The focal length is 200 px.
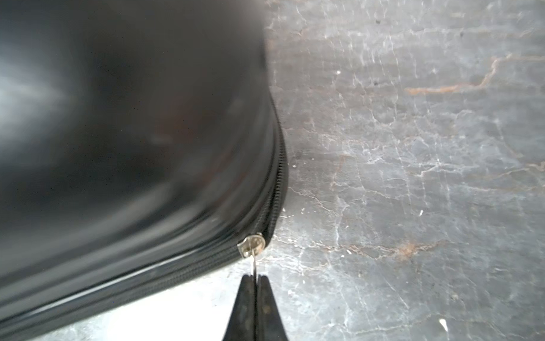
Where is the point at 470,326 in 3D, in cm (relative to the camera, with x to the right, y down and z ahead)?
(16.2, 12.0, 17.6)

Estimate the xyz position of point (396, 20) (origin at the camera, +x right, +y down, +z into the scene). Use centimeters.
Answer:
(16.5, -18.7, 27.9)

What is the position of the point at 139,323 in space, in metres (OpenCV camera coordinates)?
(-0.131, 0.141, 0.189)

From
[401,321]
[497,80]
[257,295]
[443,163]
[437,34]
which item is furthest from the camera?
[437,34]

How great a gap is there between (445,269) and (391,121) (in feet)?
0.470

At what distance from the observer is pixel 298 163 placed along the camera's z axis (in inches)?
8.97

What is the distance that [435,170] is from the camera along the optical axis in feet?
0.707

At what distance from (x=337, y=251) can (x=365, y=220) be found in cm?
4.1

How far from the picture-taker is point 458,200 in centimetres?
20.6

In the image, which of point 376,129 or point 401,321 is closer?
point 401,321

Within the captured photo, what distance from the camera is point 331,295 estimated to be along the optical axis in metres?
0.188

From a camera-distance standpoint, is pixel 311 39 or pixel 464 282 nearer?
pixel 464 282

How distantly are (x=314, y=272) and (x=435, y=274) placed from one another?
0.106 meters

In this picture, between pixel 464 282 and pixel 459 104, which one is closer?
pixel 464 282

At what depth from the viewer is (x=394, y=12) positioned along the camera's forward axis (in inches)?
11.18

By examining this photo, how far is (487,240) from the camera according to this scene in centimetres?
19.4

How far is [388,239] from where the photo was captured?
0.654 feet

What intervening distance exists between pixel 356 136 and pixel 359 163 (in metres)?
0.031

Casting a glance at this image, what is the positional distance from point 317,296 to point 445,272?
11.4 centimetres

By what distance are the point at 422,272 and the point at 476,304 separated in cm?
4.3

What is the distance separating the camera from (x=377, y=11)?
0.941ft

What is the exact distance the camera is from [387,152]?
0.225m

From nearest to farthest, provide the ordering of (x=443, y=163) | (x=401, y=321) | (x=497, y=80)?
(x=401, y=321) → (x=443, y=163) → (x=497, y=80)
